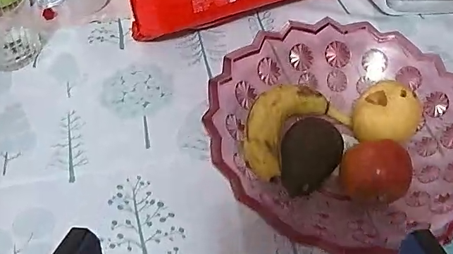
Between the pink fruit bowl at (331, 58) and the avocado at (311, 149), how far is it? I'd say 14.1cm.
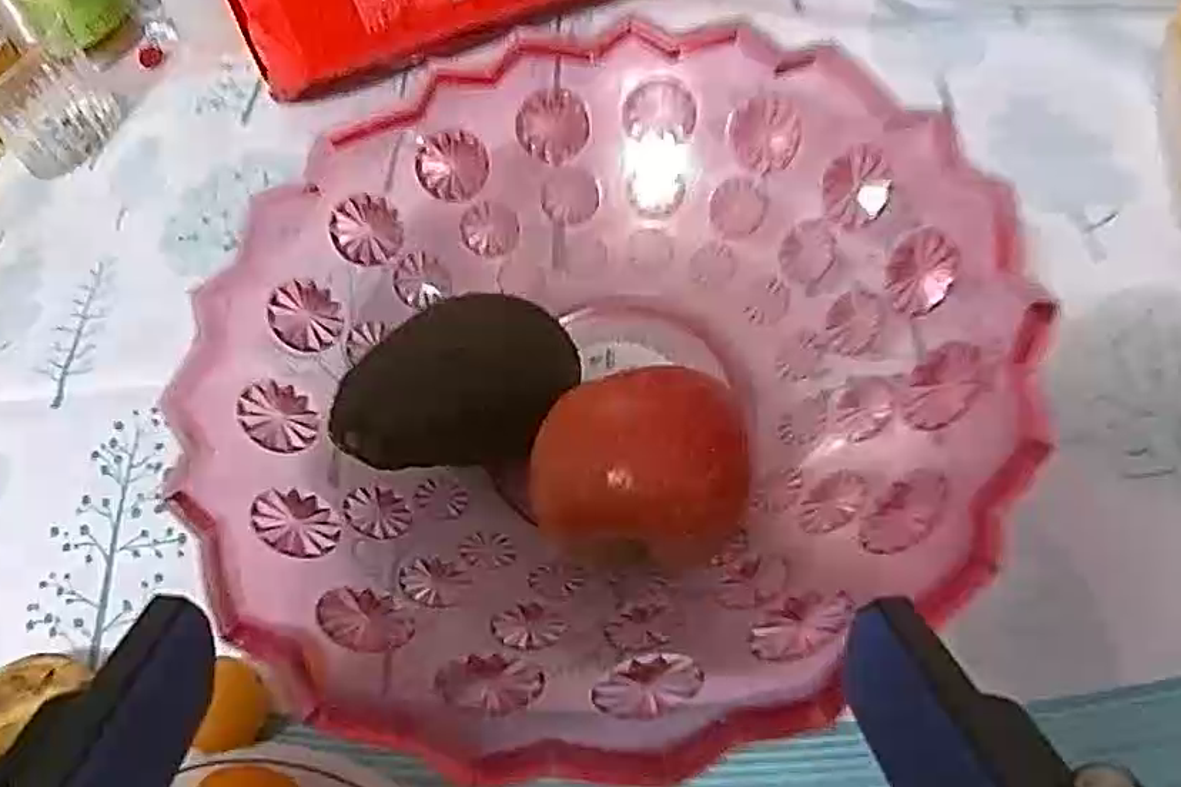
Between the apple at (641, 459) and the plate at (721, 201), how far is it? I'd say 13.6cm.
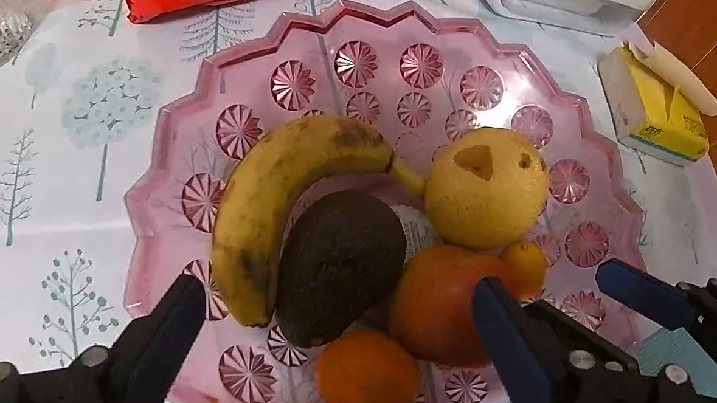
Between the round orange at (368, 378) and the banana at (304, 151), how far is it? I'd say 10.8cm.
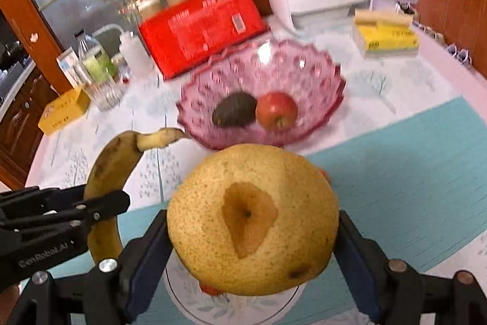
Between the avocado at (235, 110) and the big yellow pear at (252, 220), how far is it? I'd say 32.3cm.
